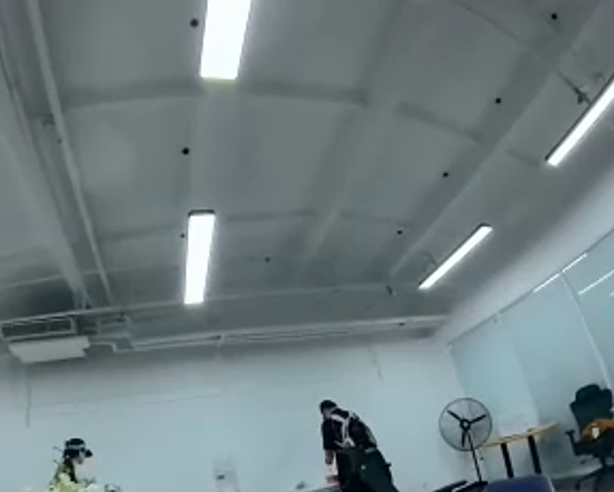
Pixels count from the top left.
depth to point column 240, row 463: 2.94 meters
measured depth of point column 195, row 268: 2.58 meters
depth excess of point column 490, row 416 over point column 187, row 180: 1.15 meters
